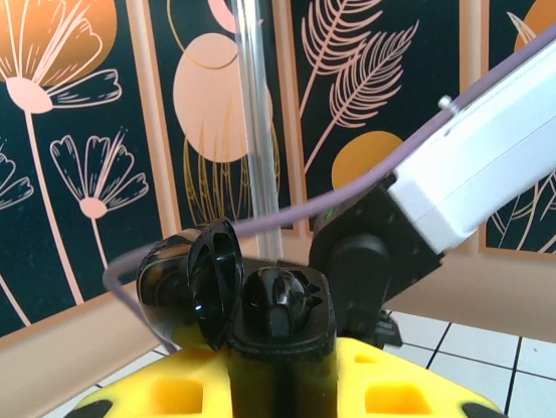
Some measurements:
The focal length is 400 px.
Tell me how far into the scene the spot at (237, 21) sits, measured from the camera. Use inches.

32.3 in.

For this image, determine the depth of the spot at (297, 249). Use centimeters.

I'd say 90.1 cm.

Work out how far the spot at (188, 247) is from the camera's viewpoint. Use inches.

Roughly 3.2 in from the viewpoint.

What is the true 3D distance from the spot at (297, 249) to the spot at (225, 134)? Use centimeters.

Close to 29.8 cm.

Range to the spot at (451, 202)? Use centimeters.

It's about 21.1 cm away.

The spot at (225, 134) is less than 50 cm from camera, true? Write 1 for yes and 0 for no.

0

